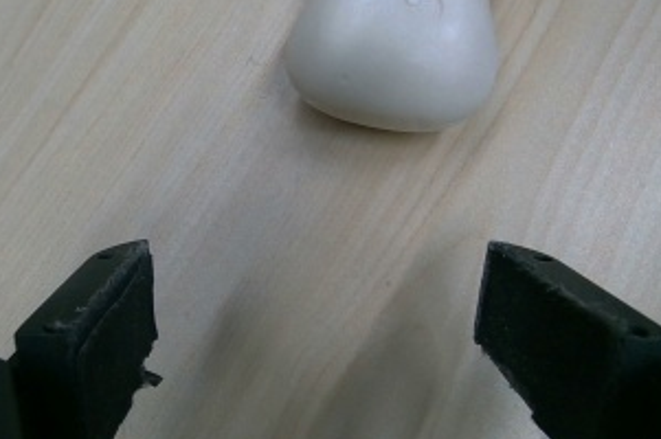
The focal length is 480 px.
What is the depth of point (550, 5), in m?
0.14
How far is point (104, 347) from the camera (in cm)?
7.4
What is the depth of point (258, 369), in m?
0.13
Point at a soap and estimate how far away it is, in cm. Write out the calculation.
Position in the image: (391, 42)
Edge pixels: (284, 54), (497, 54)
Apparent span = 497 - 284 = 213 px
Real span ≈ 5.1 cm
Distance from the camera = focal length * real span / apparent span = 480 * 5.1 / 213 = 11.5 cm
